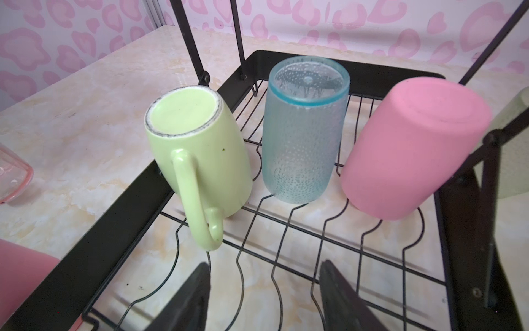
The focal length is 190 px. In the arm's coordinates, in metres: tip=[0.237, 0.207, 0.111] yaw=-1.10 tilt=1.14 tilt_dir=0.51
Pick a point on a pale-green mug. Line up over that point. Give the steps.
Pale-green mug: at (193, 133)
Where the gripper would land: (270, 296)
Offset right in the image ≈ -0.043 m
Offset up in the image ≈ 0.074 m
Image right, in the arm's axes = (cos(yaw), sin(yaw)) = (cos(-1.10), sin(-1.10)) = (0.454, -0.891)
Image up, in the arm's axes = (-sin(yaw), cos(yaw)) = (0.891, 0.454)
Move = offset right × image right + offset up × image up = -0.043 × (0.454, -0.891) + 0.074 × (0.891, 0.454) = (0.046, 0.072) m
Goal = tip + move = (0.237, 0.207) + (0.046, 0.072) = (0.283, 0.279) m
Distance to move = √(0.046² + 0.072²) = 0.085 m
Lined up before moving (within 0.02 m)? 0.085 ≥ 0.02, so no
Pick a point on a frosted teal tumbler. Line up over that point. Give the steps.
Frosted teal tumbler: at (305, 107)
Where the gripper would land: (270, 296)
Offset right in the image ≈ 0.032 m
Offset up in the image ≈ 0.085 m
Image right, in the arm's axes = (cos(yaw), sin(yaw)) = (cos(-1.10), sin(-1.10)) = (0.454, -0.891)
Image up, in the arm's axes = (-sin(yaw), cos(yaw)) = (0.891, 0.454)
Move = offset right × image right + offset up × image up = 0.032 × (0.454, -0.891) + 0.085 × (0.891, 0.454) = (0.090, 0.010) m
Goal = tip + move = (0.237, 0.207) + (0.090, 0.010) = (0.327, 0.217) m
Distance to move = √(0.090² + 0.010²) = 0.091 m
Lined up before moving (within 0.02 m)? 0.091 ≥ 0.02, so no
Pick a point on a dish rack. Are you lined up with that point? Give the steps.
Dish rack: at (56, 311)
Where the gripper would land: (270, 296)
Offset right in the image ≈ -0.160 m
Offset up in the image ≈ -0.010 m
Image right, in the arm's axes = (cos(yaw), sin(yaw)) = (cos(-1.10), sin(-1.10)) = (0.454, -0.891)
Image up, in the arm's axes = (-sin(yaw), cos(yaw)) = (0.891, 0.454)
Move = offset right × image right + offset up × image up = -0.160 × (0.454, -0.891) + (-0.010) × (0.891, 0.454) = (-0.082, 0.138) m
Goal = tip + move = (0.237, 0.207) + (-0.082, 0.138) = (0.155, 0.345) m
Distance to move = √((-0.082)² + 0.138²) = 0.161 m
Lined up (within 0.02 m)? 0.161 ≥ 0.02, so no
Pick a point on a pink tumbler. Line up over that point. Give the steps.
Pink tumbler: at (423, 131)
Where the gripper would land: (270, 296)
Offset right in the image ≈ 0.105 m
Offset up in the image ≈ 0.070 m
Image right, in the arm's axes = (cos(yaw), sin(yaw)) = (cos(-1.10), sin(-1.10)) = (0.454, -0.891)
Image up, in the arm's axes = (-sin(yaw), cos(yaw)) = (0.891, 0.454)
Move = offset right × image right + offset up × image up = 0.105 × (0.454, -0.891) + 0.070 × (0.891, 0.454) = (0.110, -0.062) m
Goal = tip + move = (0.237, 0.207) + (0.110, -0.062) = (0.347, 0.145) m
Distance to move = √(0.110² + (-0.062)²) = 0.126 m
Lined up before moving (within 0.02 m)? 0.126 ≥ 0.02, so no
